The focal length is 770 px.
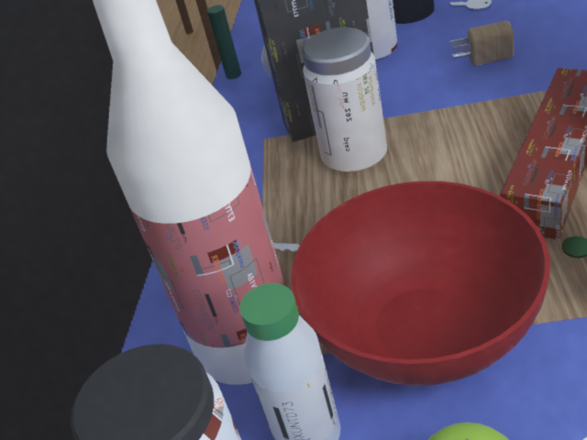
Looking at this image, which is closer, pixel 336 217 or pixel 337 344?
pixel 337 344

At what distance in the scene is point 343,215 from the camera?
1.803ft

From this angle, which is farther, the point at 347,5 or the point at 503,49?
the point at 503,49

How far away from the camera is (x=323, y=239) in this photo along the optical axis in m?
0.543

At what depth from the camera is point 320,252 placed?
1.775 ft

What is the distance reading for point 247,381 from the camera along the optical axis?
20.63 inches

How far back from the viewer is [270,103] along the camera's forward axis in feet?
2.608

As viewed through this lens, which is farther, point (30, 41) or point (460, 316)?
point (30, 41)

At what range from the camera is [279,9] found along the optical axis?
0.646m

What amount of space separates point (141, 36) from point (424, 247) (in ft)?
0.901

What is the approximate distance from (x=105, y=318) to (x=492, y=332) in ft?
2.353

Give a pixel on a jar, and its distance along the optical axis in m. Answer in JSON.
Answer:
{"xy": [345, 99], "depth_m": 0.623}

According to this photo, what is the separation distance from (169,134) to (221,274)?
99 mm

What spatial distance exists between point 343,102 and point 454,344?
0.729 ft

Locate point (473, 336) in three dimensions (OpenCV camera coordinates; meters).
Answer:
(0.121, 0.078, 0.512)

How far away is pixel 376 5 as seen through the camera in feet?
2.539

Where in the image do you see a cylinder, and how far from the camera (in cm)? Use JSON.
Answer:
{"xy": [224, 41], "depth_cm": 81.7}

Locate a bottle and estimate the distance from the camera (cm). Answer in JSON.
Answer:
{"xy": [287, 367], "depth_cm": 41.6}

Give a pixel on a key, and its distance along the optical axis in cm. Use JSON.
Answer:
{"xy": [474, 5], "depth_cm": 86.2}

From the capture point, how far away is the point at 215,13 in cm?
79.6

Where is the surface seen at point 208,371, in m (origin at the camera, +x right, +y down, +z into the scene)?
(-0.059, 0.105, 0.530)
